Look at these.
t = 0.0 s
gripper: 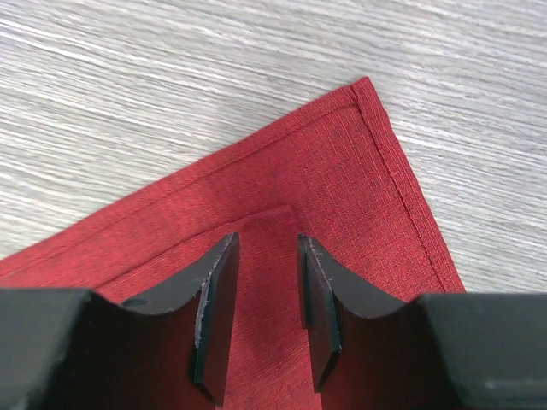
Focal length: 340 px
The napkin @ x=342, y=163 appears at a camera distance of 0.157 m.
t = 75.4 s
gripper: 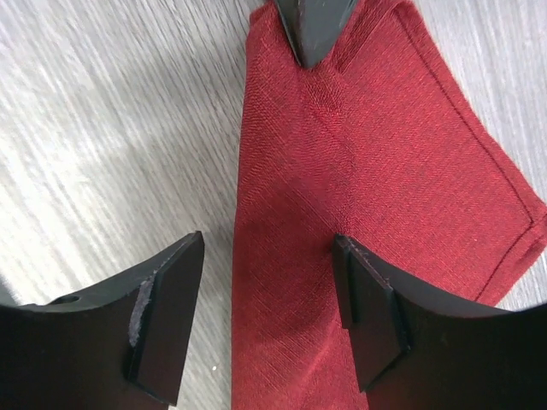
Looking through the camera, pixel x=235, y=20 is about 0.149 m away.
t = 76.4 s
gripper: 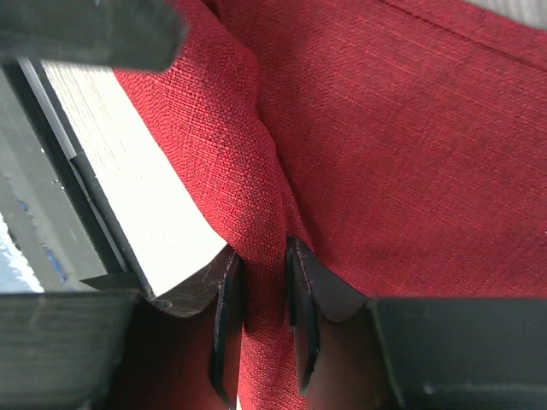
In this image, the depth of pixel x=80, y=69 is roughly 0.186 m.
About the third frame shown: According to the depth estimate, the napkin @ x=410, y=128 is 0.116 m from the camera.
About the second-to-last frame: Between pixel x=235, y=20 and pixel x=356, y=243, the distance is 0.111 m.
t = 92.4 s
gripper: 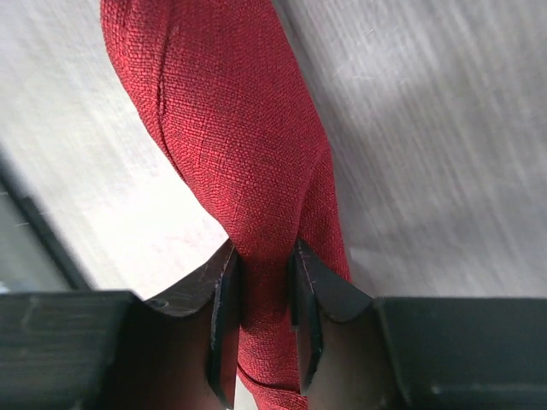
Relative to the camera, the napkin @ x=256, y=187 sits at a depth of 0.104 m.
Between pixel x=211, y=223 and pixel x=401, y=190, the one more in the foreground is pixel x=401, y=190.
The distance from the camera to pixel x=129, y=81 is 0.096 m.
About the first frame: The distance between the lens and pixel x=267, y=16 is 0.155 m.
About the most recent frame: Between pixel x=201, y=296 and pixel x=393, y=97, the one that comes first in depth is pixel x=201, y=296.
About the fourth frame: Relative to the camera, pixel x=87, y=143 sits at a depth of 0.199 m.
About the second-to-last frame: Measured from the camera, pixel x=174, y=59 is 0.068 m away.
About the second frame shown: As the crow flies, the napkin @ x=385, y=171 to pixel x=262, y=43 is 0.092 m.
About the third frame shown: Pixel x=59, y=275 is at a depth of 0.279 m.
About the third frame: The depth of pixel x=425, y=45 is 0.106 m.
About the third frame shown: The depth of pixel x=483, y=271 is 0.123 m.
